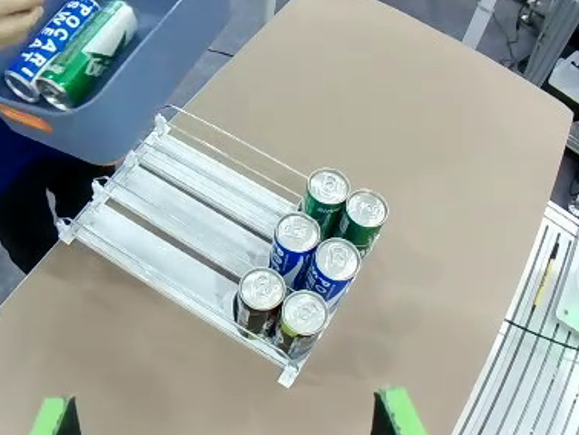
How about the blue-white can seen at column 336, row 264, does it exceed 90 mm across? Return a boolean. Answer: False
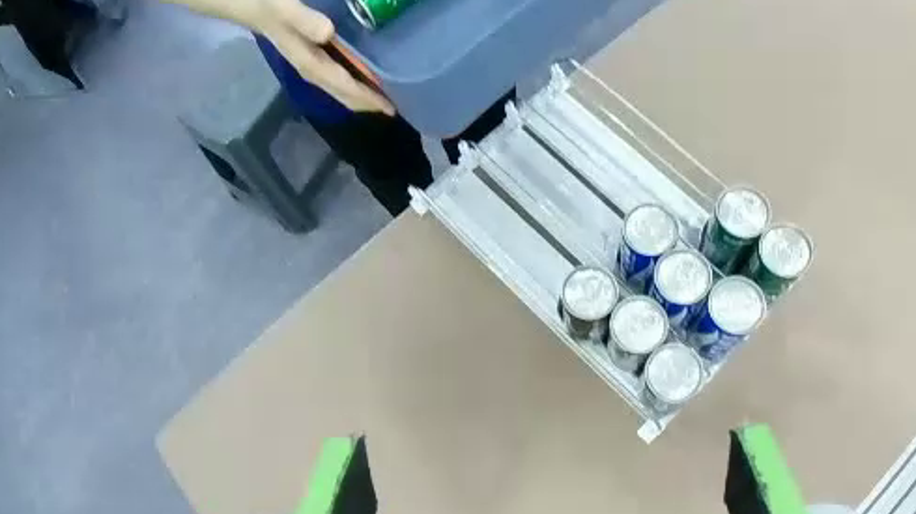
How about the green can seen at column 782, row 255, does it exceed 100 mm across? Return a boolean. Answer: False
